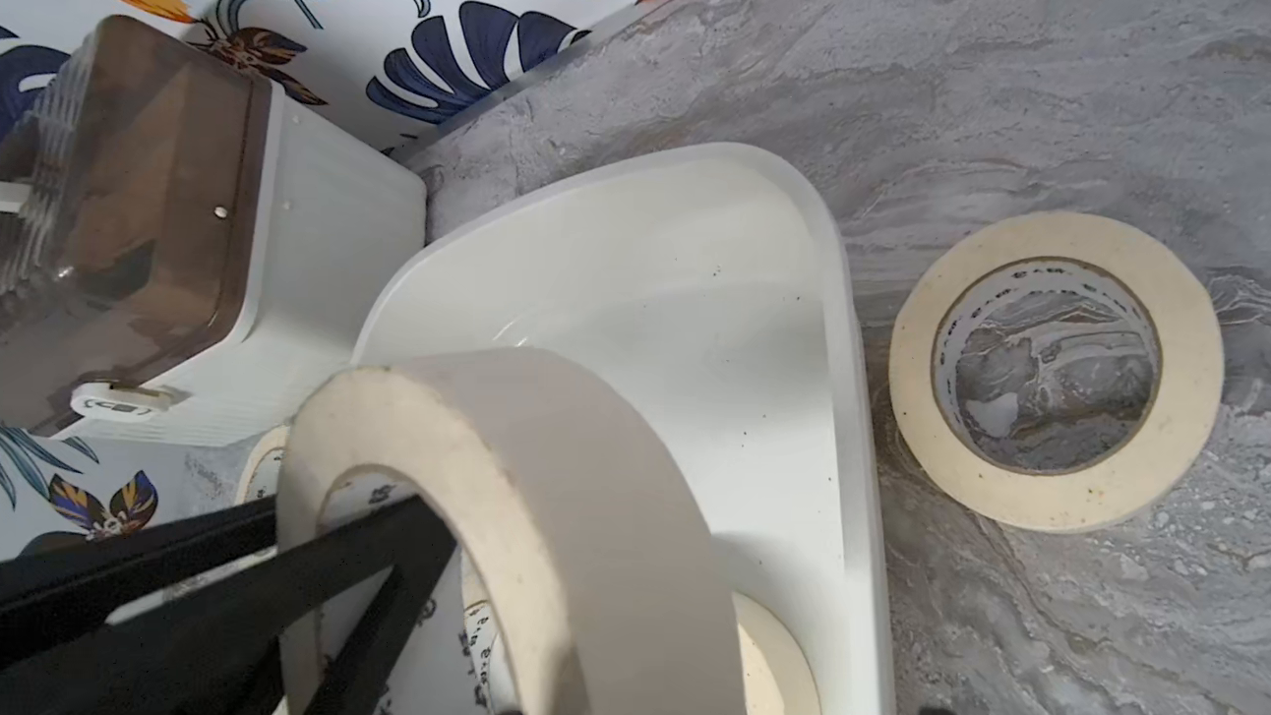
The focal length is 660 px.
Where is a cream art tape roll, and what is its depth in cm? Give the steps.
Pixel: (1057, 250)
Edge pixels: (1056, 212), (1056, 530)
Span in the image = 530 - 212 = 318 px
Physical span ~ 11.5 cm
Depth = focal length * physical span / span in the image = 660 * 11.5 / 318 = 23.9 cm
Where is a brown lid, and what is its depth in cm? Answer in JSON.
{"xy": [99, 286], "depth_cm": 39.0}
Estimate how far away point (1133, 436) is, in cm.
23.3
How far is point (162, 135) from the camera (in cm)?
41.3
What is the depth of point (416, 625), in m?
0.169
